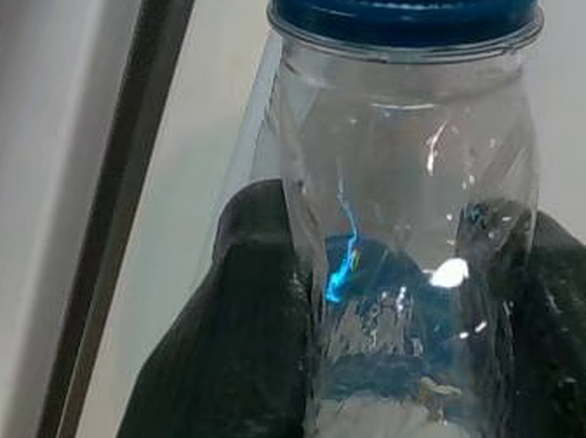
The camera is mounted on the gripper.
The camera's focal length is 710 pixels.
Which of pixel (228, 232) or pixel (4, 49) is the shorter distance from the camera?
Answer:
Closer: pixel (228, 232)
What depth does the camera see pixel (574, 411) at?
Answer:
Around 6.2 cm.
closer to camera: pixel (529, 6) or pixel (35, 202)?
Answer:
Going with pixel (529, 6).
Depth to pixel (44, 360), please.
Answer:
I'd say 29.2 cm.
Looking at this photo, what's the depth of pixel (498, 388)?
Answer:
Close to 7.6 cm.
